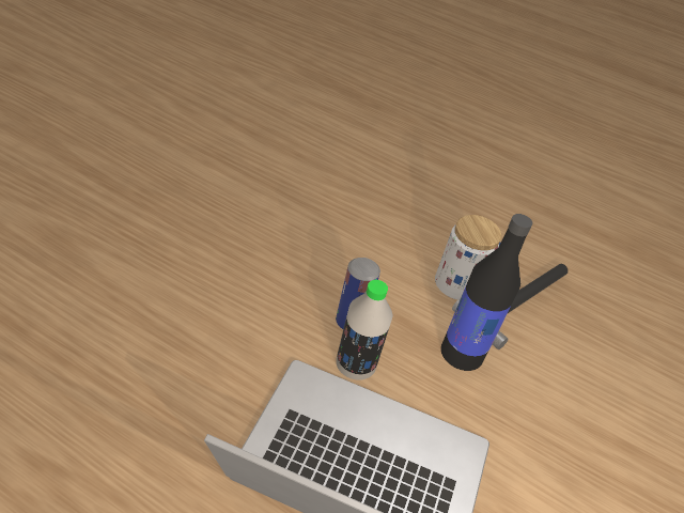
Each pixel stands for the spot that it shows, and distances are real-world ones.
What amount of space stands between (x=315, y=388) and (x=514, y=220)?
0.392 m

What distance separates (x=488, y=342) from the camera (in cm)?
107.4

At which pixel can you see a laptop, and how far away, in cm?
(353, 451), 95.7 cm

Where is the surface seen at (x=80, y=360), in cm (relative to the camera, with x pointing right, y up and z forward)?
(-39.7, -15.8, 100.8)

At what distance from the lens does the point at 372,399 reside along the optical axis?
1029 millimetres

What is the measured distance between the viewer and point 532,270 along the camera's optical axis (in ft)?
4.376

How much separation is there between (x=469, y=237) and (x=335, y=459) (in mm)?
445

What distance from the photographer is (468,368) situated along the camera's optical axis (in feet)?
3.648

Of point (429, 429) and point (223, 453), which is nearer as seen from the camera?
point (223, 453)

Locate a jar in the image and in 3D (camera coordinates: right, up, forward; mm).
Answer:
[465, 252], at (215, 7, 1157)

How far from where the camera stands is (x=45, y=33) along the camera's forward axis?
1.705m

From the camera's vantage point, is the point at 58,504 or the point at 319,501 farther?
the point at 58,504

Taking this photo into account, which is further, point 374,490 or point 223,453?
point 374,490

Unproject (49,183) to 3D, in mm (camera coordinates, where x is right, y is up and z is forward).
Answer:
(-568, 142, 1290)

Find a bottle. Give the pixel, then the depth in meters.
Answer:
(364,332), 0.989 meters

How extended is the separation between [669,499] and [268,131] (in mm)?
1079

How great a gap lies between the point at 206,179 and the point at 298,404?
22.85 inches

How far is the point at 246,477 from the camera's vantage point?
833 mm

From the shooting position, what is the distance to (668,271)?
140.3 centimetres

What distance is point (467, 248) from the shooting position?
1.154 metres
